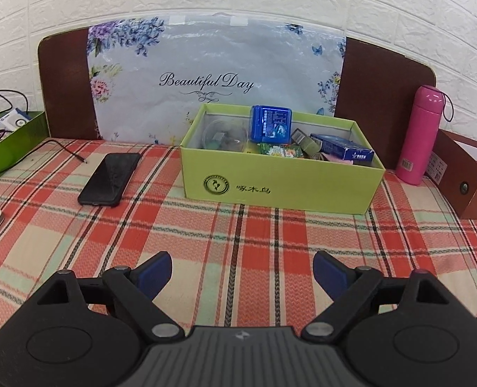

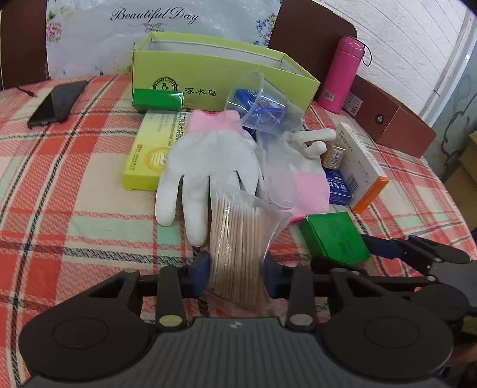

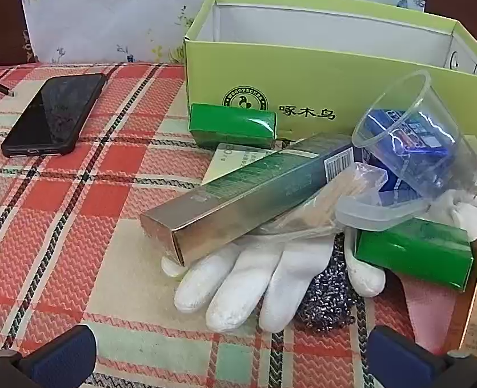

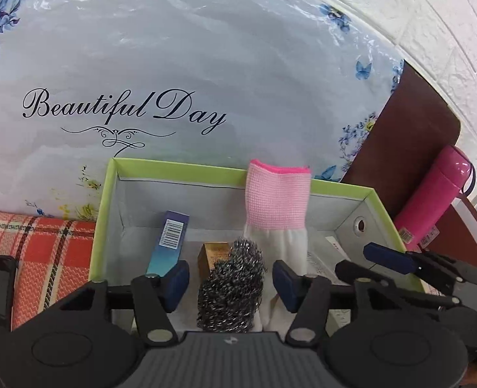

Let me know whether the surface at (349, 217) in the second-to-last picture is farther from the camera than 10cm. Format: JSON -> {"answer": true}
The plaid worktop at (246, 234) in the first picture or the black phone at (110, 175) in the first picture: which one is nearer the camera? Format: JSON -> {"answer": "plaid worktop"}
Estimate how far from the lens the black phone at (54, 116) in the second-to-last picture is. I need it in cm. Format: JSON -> {"answer_cm": 38}
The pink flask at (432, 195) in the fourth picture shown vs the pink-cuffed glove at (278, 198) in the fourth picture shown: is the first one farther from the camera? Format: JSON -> {"answer": true}
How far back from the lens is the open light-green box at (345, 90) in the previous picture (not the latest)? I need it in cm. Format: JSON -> {"answer_cm": 32}
